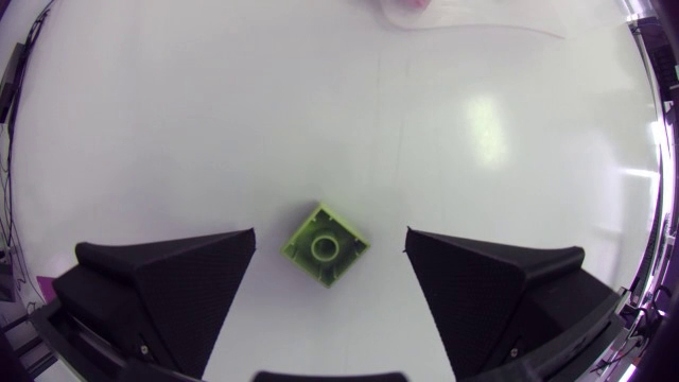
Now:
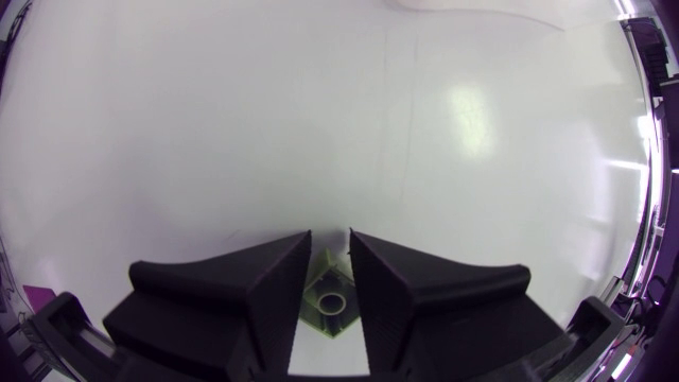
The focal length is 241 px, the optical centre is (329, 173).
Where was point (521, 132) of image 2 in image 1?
[529, 139]
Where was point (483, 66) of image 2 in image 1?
[491, 76]
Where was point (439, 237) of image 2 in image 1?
hidden
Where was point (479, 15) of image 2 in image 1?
[486, 25]
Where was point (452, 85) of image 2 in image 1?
[460, 95]
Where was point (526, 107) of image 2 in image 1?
[535, 115]
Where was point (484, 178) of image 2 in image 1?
[492, 185]
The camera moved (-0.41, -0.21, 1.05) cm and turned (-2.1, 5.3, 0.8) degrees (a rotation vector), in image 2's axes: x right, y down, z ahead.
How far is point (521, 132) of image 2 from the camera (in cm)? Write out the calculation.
Match in image 1: (529, 139)
Lens distortion: too large to triangulate
Depth ≈ 12.4 cm
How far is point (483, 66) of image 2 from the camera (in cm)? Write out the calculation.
Match in image 1: (491, 76)
Lens distortion: too large to triangulate
Depth ≈ 11.9 cm
